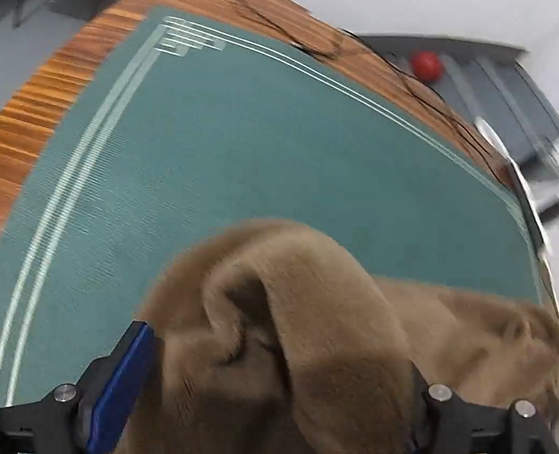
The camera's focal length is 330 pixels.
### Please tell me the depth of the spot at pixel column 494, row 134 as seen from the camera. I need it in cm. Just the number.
132.0

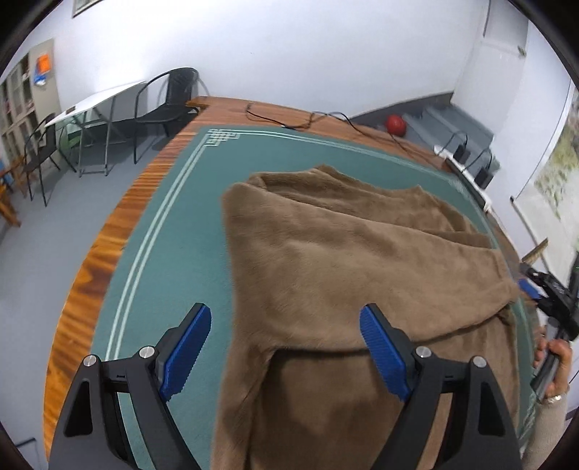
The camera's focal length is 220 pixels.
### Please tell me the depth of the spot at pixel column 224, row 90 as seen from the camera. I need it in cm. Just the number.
146.7

